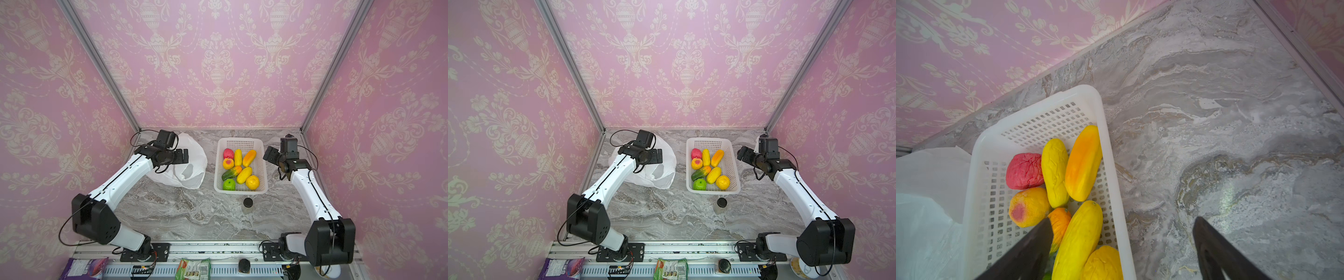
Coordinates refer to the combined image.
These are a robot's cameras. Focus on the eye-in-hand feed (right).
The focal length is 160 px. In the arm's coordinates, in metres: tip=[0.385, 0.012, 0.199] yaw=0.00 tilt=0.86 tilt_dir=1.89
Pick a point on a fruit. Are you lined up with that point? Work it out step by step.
Fruit: at (1080, 164)
Where the gripper would land, going straight down: (1157, 205)
Offset right in the picture ≈ -0.117 m
Offset up in the picture ≈ 0.061 m
Picture right, in the arm's axes = (cos(yaw), sin(yaw)) = (cos(0.00), sin(0.00)) = (1.000, 0.000)
Picture up, in the arm's axes = (-sin(yaw), cos(yaw)) = (0.000, 1.000)
Move = offset right · picture right + offset up · picture up = -0.117 · (1.000, 0.000) + 0.061 · (0.000, 1.000) = (-0.117, 0.061) m
Goal = tip + move = (0.385, 0.012) + (-0.117, 0.061) = (0.268, 0.073) m
Length of the move = √((-0.117)² + 0.061²) = 0.132 m
Lined up (within 0.02 m)? 0.132 ≥ 0.02, so no
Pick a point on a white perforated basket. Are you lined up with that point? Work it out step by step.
White perforated basket: at (1041, 113)
Where the gripper would land, going straight down: (1157, 205)
Offset right in the picture ≈ -0.171 m
Offset up in the picture ≈ 0.139 m
Picture right, in the arm's axes = (cos(yaw), sin(yaw)) = (cos(0.00), sin(0.00)) = (1.000, 0.000)
Picture up, in the arm's axes = (-sin(yaw), cos(yaw)) = (0.000, 1.000)
Move = offset right · picture right + offset up · picture up = -0.171 · (1.000, 0.000) + 0.139 · (0.000, 1.000) = (-0.171, 0.139) m
Goal = tip + move = (0.385, 0.012) + (-0.171, 0.139) = (0.214, 0.151) m
Length of the move = √((-0.171)² + 0.139²) = 0.220 m
Lined up (within 0.02 m)? 0.220 ≥ 0.02, so no
